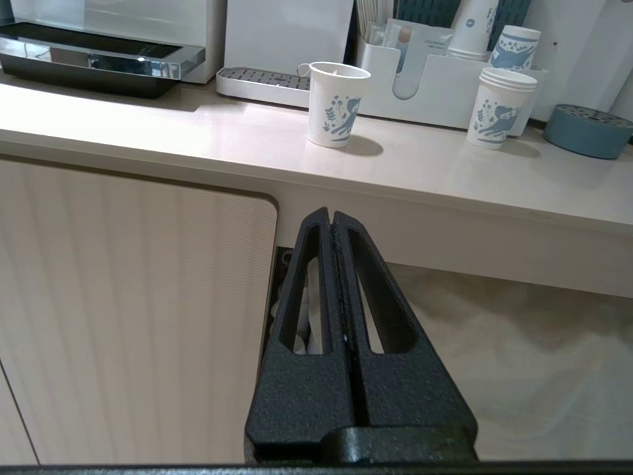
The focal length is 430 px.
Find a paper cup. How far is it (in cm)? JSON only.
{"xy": [514, 50], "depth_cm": 63.0}
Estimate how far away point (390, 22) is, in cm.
60.0
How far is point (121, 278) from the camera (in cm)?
55.6
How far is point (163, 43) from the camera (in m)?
0.643
